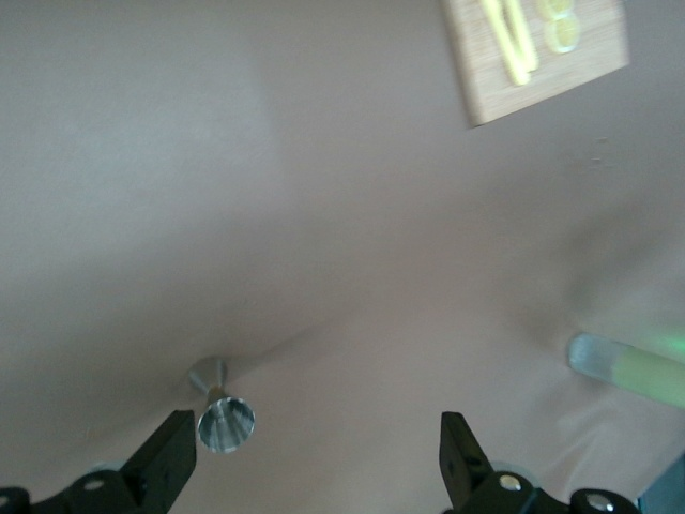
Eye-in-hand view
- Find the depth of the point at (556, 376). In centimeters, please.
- Roughly 72.0 cm from the viewpoint.
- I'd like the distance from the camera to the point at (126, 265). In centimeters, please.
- Somewhere near 40.6 cm.
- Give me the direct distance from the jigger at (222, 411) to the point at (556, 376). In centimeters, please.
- Roughly 60.1 cm.
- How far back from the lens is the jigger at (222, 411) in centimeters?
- It's roughly 35.8 cm from the lens.
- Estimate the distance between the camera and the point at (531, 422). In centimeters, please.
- I'd estimate 70.7 cm.
